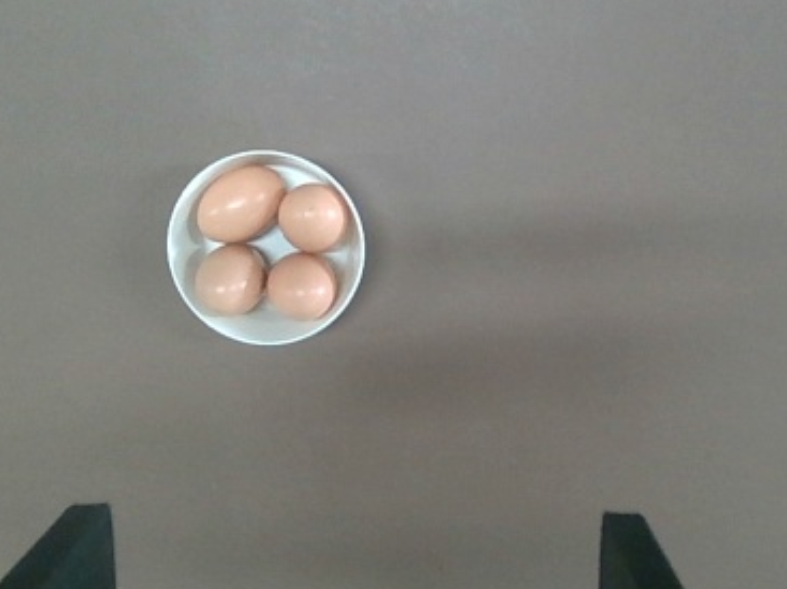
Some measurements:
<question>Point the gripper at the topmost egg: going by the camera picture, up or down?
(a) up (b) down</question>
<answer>a</answer>
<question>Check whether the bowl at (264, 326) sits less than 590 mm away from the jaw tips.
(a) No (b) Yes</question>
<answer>b</answer>
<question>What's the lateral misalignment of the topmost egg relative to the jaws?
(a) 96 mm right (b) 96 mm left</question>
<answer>b</answer>
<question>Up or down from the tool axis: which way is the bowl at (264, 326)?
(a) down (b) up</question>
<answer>a</answer>
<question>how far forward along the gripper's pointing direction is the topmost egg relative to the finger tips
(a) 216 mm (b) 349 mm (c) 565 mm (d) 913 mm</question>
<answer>b</answer>
